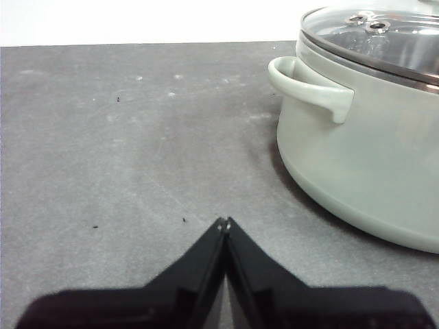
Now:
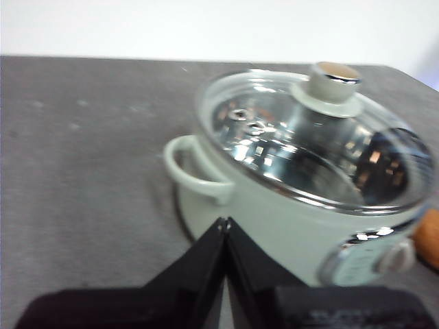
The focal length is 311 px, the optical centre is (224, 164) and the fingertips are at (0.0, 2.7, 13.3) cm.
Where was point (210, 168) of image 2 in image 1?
[321, 79]
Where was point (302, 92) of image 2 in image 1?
out of view
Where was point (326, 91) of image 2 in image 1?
out of view
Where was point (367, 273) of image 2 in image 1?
out of view
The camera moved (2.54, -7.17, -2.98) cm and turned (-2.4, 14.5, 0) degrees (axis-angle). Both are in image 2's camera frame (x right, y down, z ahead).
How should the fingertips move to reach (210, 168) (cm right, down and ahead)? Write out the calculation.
Match in image 1: (321, 79)
Lens distortion: small
Without the rotation = (321, 79) rotated by (2.4, -14.5, 0) degrees = (240, 69)
Parallax in y = 69 - 168 = -99 px
Pixels from centre = 69 - 164 = -95 px
Depth = (focal length · move down - pixels from centre · move ahead) / parallax = (311 · (-7.17) - (-95) · (-2.98)) / (-99) = (-2229.87 - 283.1) / (-99) = -2512.97 / (-99) = 25.4 cm
Right of the camera = (x - centre x) · depth / focal length = (210 - 224) · 25.4 / 311 = -1.1 cm
Down from the camera = (y - centre y) · depth / focal length = (168 - 164) · 25.4 / 311 = 0.3 cm
Offset = (right, down, depth) - fingertips = (-1.1, 0.3, 25.4) - (0.0, 2.7, 13.3) = (-1.1, -2.4, 12.1) cm
If I closed now, would that point be between the fingertips? no
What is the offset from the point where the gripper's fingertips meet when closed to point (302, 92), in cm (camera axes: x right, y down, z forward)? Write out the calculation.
Match in image 1: out of view, so can't triangulate
Depth ≈ 28.2 cm
Right of the camera = (x - centre x) · depth / focal length = (302 - 224) · 28.2 / 311 = 7.1 cm
Down from the camera = (y - centre y) · depth / focal length = (92 - 164) · 28.2 / 311 = -6.5 cm
Offset = (right, down, depth) - fingertips = (7.1, -6.5, 28.2) - (0.0, 2.7, 13.3) = (7.1, -9.2, 14.9) cm
If I closed now, would that point be between the fingertips? no
